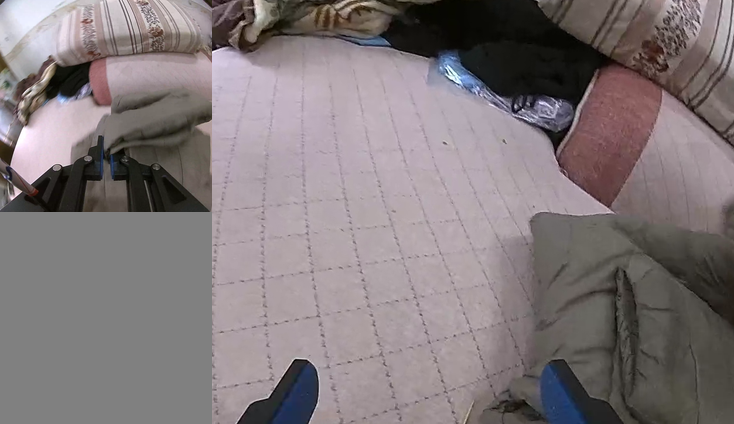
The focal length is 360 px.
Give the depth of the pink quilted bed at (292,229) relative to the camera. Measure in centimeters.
Roughly 24.1cm from the viewpoint.

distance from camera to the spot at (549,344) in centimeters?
Depth: 21.2cm.

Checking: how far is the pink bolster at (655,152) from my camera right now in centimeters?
Roughly 50.5cm from the viewpoint.

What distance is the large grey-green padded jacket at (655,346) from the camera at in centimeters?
I'd estimate 20.6cm.

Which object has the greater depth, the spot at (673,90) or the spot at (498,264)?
The spot at (673,90) sits farther back.

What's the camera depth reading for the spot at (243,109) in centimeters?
Its depth is about 32.2cm.

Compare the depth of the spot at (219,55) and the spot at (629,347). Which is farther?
The spot at (219,55) sits farther back.

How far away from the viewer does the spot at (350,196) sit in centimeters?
It's roughly 29.2cm from the lens.

